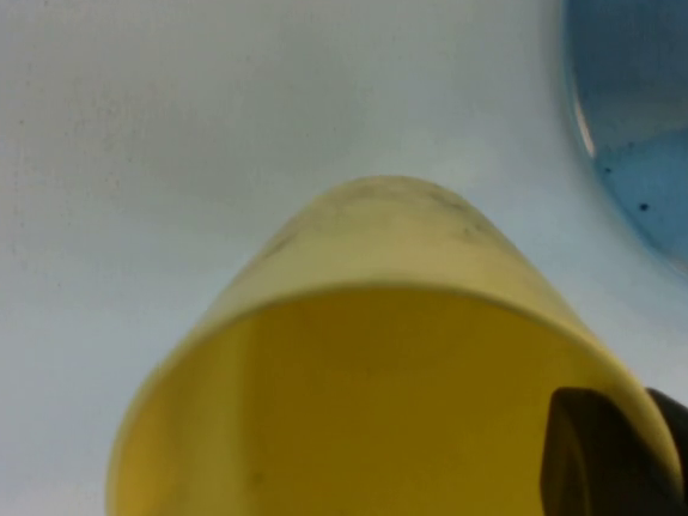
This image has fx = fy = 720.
Question: What's the range from the camera to the surface at 603,497? Roughly is fine.
Answer: 81mm

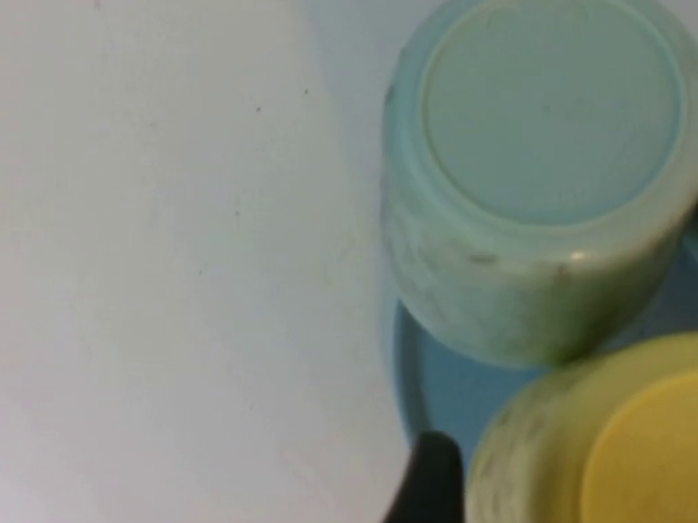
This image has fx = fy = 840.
Question: What's the range from the camera to the surface at 277,460? Roughly is fine.
Answer: 286mm

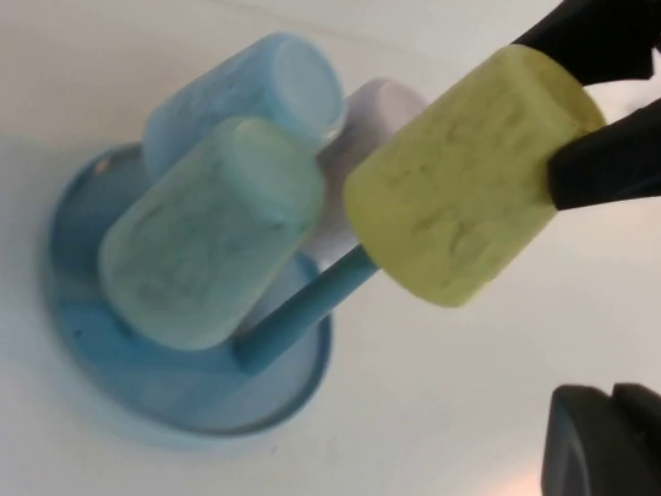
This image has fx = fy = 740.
Question: What's the range from the camera to the surface at 93,459? Roughly is fine.
Answer: 354mm

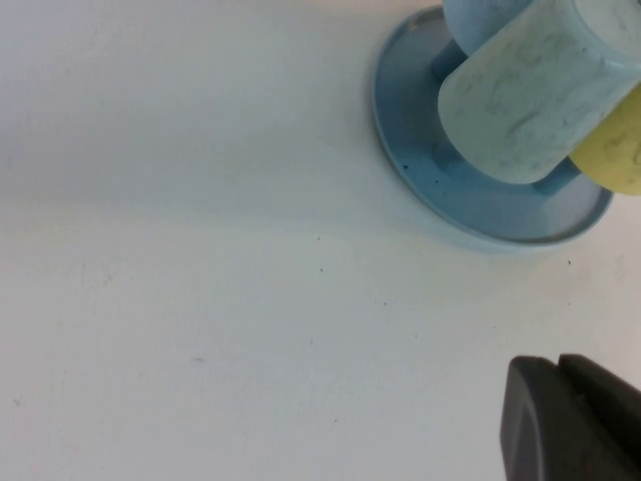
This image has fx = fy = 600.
Question: What's the range from the camera to the surface at 118,25? Roughly is fine.
Answer: 378mm

